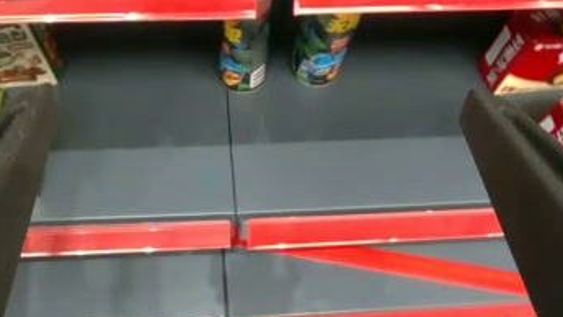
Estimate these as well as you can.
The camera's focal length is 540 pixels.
The spot at (66, 165) lies at roughly 60.2 centimetres from the camera.
The distance between the lens and the spot at (343, 268) is 96.1 centimetres.
The distance from the camera to the spot at (261, 226) is 61.3 centimetres.
In camera coordinates, the spot at (222, 69) has a depth of 65.0 centimetres.
The straight-line distance between the spot at (222, 69) and the spot at (258, 205) is 17.4 centimetres.
